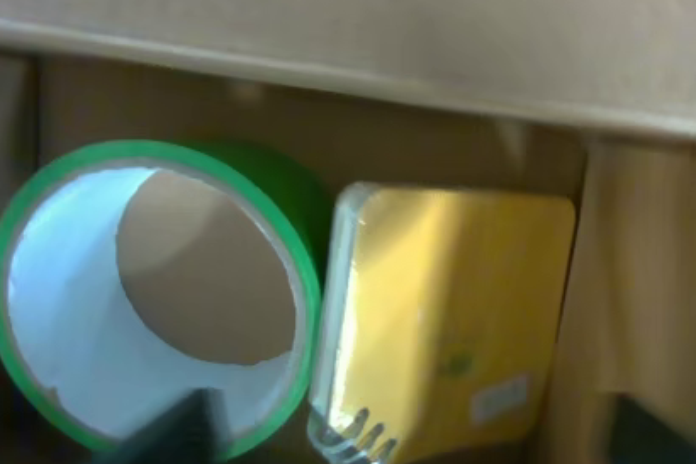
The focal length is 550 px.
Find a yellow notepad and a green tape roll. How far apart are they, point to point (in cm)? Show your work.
Yellow notepad: at (449, 257), depth ≈ 15.0 cm
Green tape roll: at (99, 373), depth ≈ 16.8 cm
Offset across the image ≈ 11.2 cm
Depth offset = 16.8 − 15.0 = 1.8 cm
Total distance = √(offset across the image² + depth offset²) = √(11.2² + 1.8²) = 11.3 cm
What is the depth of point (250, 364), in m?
0.201
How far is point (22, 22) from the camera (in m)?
0.084
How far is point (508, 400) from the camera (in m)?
0.174
